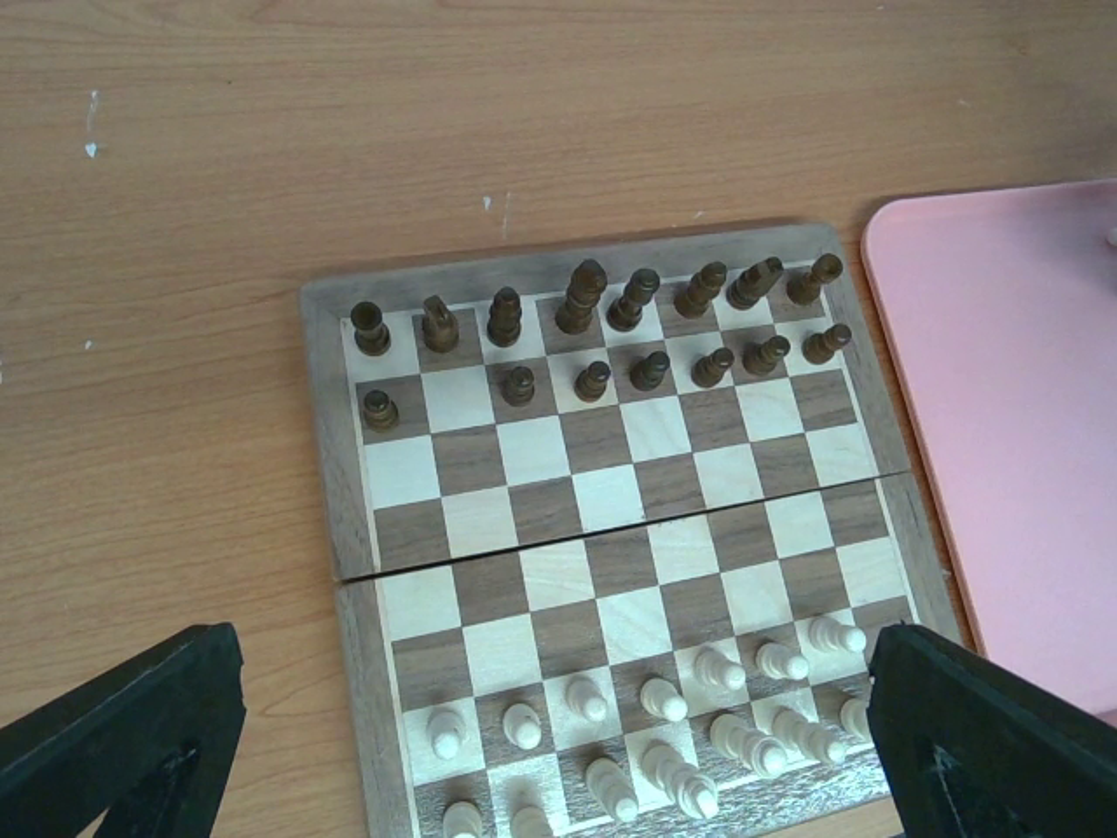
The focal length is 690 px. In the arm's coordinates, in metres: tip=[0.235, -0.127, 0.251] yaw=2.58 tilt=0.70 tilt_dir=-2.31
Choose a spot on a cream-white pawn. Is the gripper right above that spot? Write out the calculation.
Cream-white pawn: at (735, 741)
Where the gripper would land: (484, 621)
Error right in the picture ≈ 0.105 m
Error up in the picture ≈ -0.049 m
Picture right, in the arm's axes = (cos(yaw), sin(yaw)) = (cos(2.58), sin(2.58)) = (-0.846, 0.533)
Picture up, in the arm's axes = (-sin(yaw), cos(yaw)) = (-0.533, -0.846)
Move = error right * picture right + error up * picture up = 0.105 * (-0.846, 0.533) + (-0.049) * (-0.533, -0.846) = (-0.063, 0.097) m
New position = tip + move = (0.235, -0.127) + (-0.063, 0.097) = (0.172, -0.030) m
Distance to move = sqrt((-0.063)^2 + 0.097^2) = 0.116 m
Lined up (within 0.02 m)? 0.116 >= 0.02, so no
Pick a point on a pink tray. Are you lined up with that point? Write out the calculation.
Pink tray: at (995, 283)
Where the gripper would land: (484, 621)
Error right in the picture ≈ 0.304 m
Error up in the picture ≈ 0.194 m
Picture right, in the arm's axes = (cos(yaw), sin(yaw)) = (cos(2.58), sin(2.58)) = (-0.846, 0.533)
Picture up, in the arm's axes = (-sin(yaw), cos(yaw)) = (-0.533, -0.846)
Move = error right * picture right + error up * picture up = 0.304 * (-0.846, 0.533) + 0.194 * (-0.533, -0.846) = (-0.361, -0.002) m
New position = tip + move = (0.235, -0.127) + (-0.361, -0.002) = (-0.126, -0.129) m
Distance to move = sqrt((-0.361)^2 + (-0.002)^2) = 0.361 m
Lined up (within 0.02 m)? 0.361 >= 0.02, so no
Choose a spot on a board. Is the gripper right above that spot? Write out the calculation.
Board: at (552, 531)
Where the gripper would land: (484, 621)
Error right in the picture ≈ 0.030 m
Error up in the picture ≈ 0.040 m
Picture right, in the arm's axes = (cos(yaw), sin(yaw)) = (cos(2.58), sin(2.58)) = (-0.846, 0.533)
Picture up, in the arm's axes = (-sin(yaw), cos(yaw)) = (-0.533, -0.846)
Move = error right * picture right + error up * picture up = 0.030 * (-0.846, 0.533) + 0.040 * (-0.533, -0.846) = (-0.047, -0.018) m
New position = tip + move = (0.235, -0.127) + (-0.047, -0.018) = (0.188, -0.145) m
Distance to move = sqrt((-0.047)^2 + (-0.018)^2) = 0.050 m
Lined up (within 0.02 m)? 0.050 >= 0.02, so no
